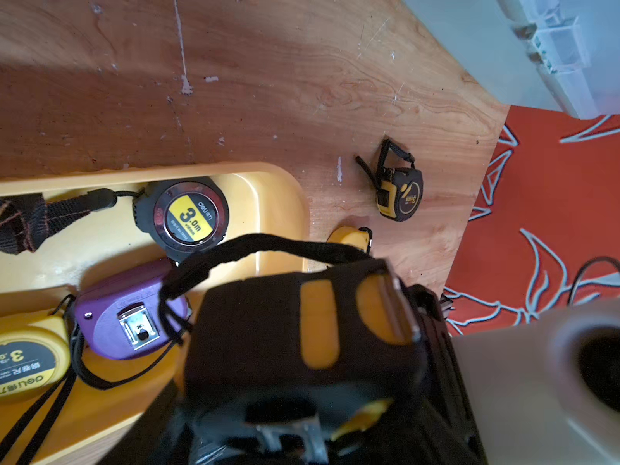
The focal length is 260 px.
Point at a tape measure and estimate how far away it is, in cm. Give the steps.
Pixel: (181, 209)
Endpoints: (145, 232), (223, 194)
Size in pixels = sqrt((223 - 145)^2 + (232 - 194)^2) = 87 px
Physical size ≈ 5.9 cm
Depth = focal length * physical size / size in pixels = 260 * 5.9 / 87 = 17.6 cm
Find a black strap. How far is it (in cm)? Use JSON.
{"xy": [31, 220], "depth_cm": 14.6}
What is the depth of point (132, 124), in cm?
18.1
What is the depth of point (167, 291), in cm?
9.5
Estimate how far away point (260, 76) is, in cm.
21.7
